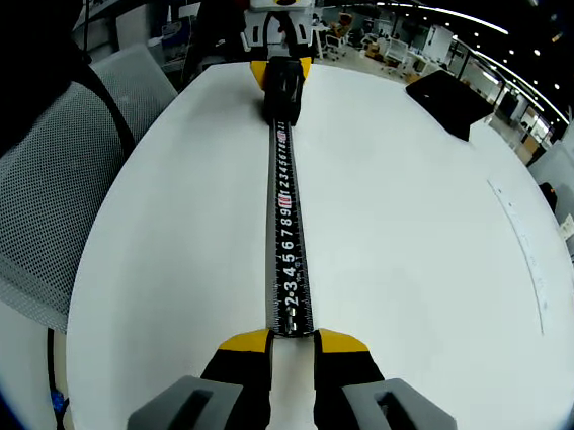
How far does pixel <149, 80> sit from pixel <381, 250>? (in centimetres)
43.7 centimetres

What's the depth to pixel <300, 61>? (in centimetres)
22.1 centimetres

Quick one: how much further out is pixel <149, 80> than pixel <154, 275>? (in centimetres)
13.3 centimetres

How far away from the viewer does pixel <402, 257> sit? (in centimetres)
16.2 centimetres

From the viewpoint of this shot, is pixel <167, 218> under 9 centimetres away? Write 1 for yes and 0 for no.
0

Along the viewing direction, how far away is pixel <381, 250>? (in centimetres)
16.4 centimetres

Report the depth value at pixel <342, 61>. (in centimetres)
311.7 centimetres

